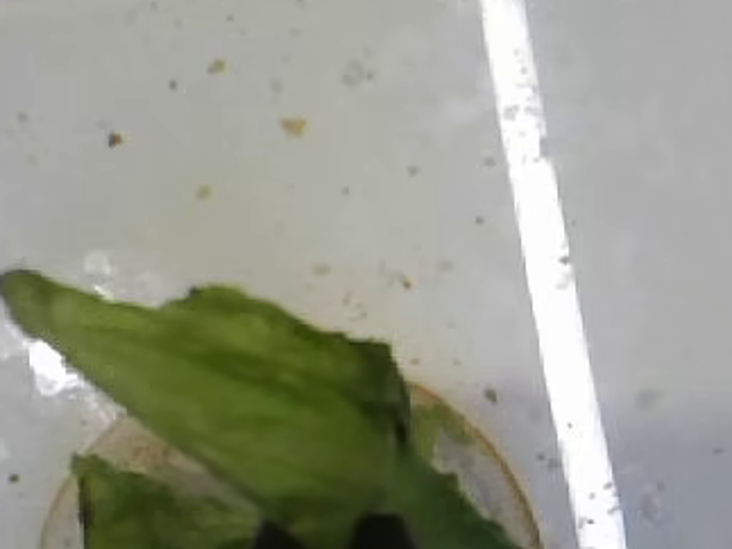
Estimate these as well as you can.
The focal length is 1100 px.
Query: Compute the depth of the spot at pixel (542,404) in camera coordinates. [centimeters] Number only.
Result: 20.6
Query: What distance is the spot at pixel (563,14) from the camera at, in centimeters? Number only.
Result: 21.6
Query: How far away does the spot at pixel (585,436) sit from the point where this was shot, in centimeters? Number only.
Result: 20.5
